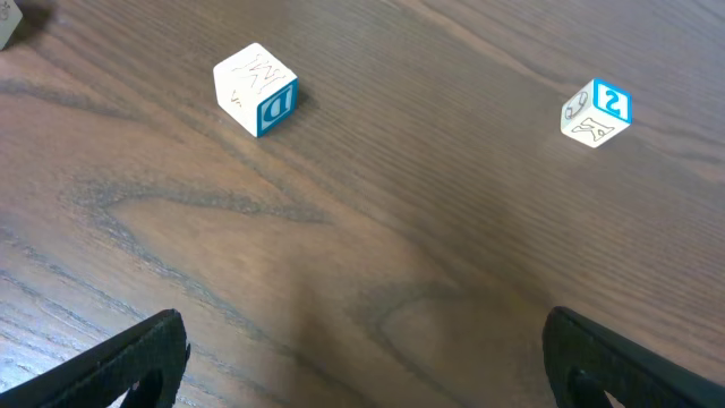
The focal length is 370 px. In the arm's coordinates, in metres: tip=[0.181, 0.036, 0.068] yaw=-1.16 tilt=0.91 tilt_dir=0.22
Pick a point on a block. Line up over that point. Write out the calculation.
Block: at (255, 83)
Spot straight below the gripper: (316, 357)
Gap right in the image ≈ -0.042 m
Gap up in the image ≈ 0.119 m
Image right, in the arm's axes = (cos(yaw), sin(yaw)) = (cos(-1.16), sin(-1.16)) = (0.399, -0.917)
Image up, in the arm's axes = (-sin(yaw), cos(yaw)) = (0.917, 0.399)
Move = gap right × image right + gap up × image up = -0.042 × (0.399, -0.917) + 0.119 × (0.917, 0.399) = (0.092, 0.086) m
Target = tip + move = (0.181, 0.036) + (0.092, 0.086) = (0.273, 0.122) m
Length of the move = √(0.092² + 0.086²) = 0.126 m
Lined up before the move (within 0.02 m)? 0.126 ≥ 0.02, so no
